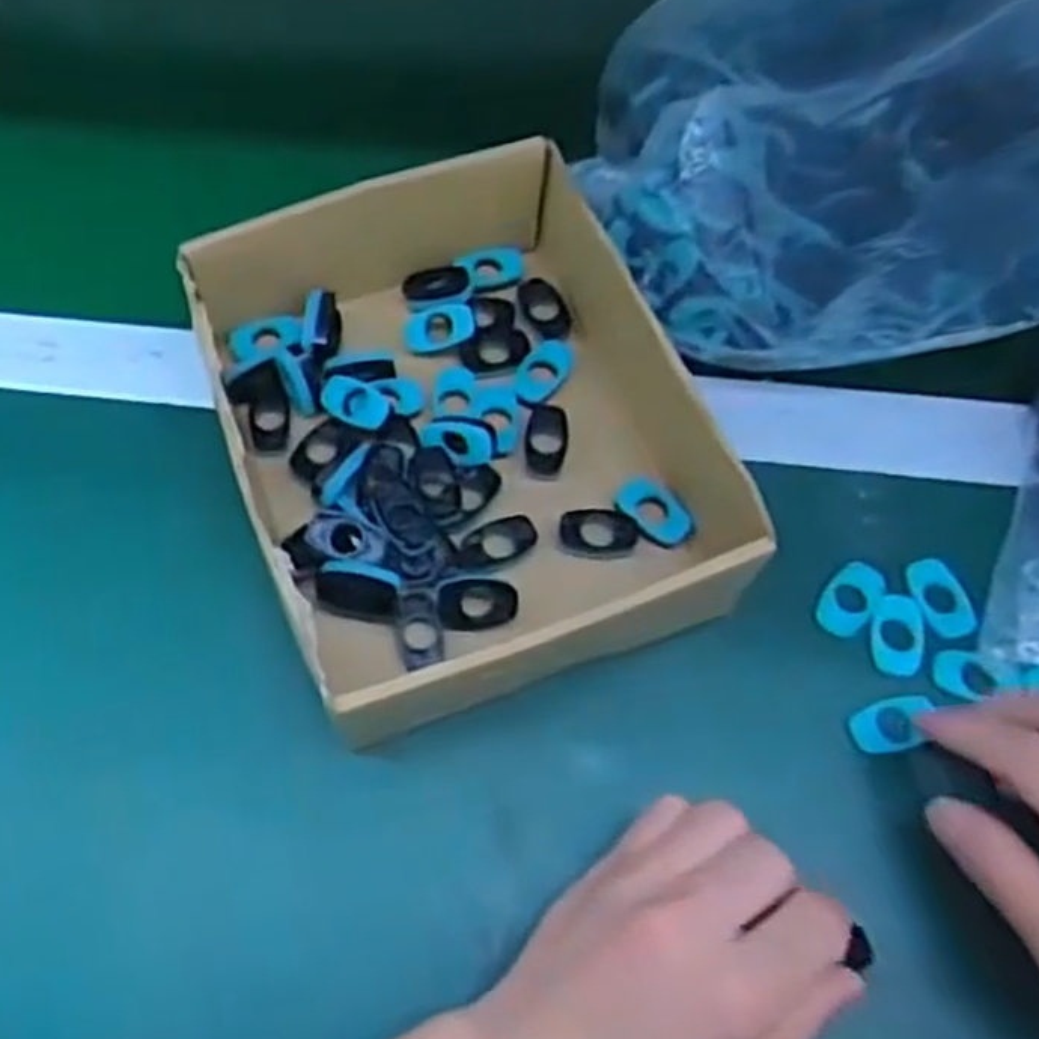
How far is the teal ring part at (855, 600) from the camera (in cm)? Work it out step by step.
Edge pixels: (869, 565), (830, 635)
Real size ≈ 3.2 cm
Apparent size = √((869 - 830)² + (635 - 565)²) = 80 px
Focal length ≈ 1060 px
Distance from the camera = focal length × real size / apparent size = 1060 × 3.2 / 80 = 42.4 cm
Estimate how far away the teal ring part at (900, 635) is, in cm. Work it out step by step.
Edge pixels: (896, 593), (896, 677)
Real size ≈ 3.3 cm
Apparent size = 677 - 593 = 84 px
Distance from the camera = focal length × real size / apparent size = 1060 × 3.3 / 84 = 41.6 cm
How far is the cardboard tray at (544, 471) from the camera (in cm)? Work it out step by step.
Edge pixels: (379, 176), (561, 672)
Real size ≈ 22.0 cm
Apparent size = √((561 - 379)² + (672 - 176)²) = 528 px
Distance from the camera = focal length × real size / apparent size = 1060 × 22.0 / 528 = 44.2 cm
